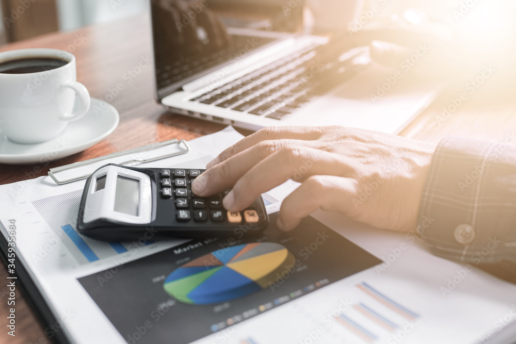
Operator: longest dimension the calculator located at (159, 207)
Tell me briefly.
Robot: I make the calculator located at (159, 207) about 13 cm.
Operator: The laptop keyboard located at (277, 87) and the calculator located at (159, 207): distance? Tell me briefly.
Robot: Close to 29 cm.
Operator: Out of the laptop keyboard located at (277, 87) and the calculator located at (159, 207), which one is the farther away? Tell me briefly.
Robot: The laptop keyboard is deeper.
